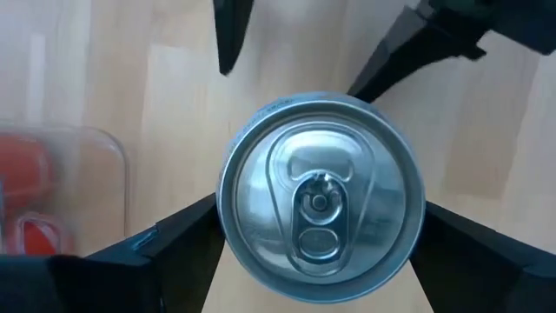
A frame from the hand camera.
I want to know how far point [528, 54] is from the camera. (Unit: centimeters) 19.6cm.
I want to know how far point [6, 223] is from the camera. (Unit: centimeters) 18.6cm.
I want to know how far point [156, 196] is from the camera. (Unit: centimeters) 21.7cm.
I want to know how far point [334, 86] is from the camera. (Unit: centimeters) 20.3cm.
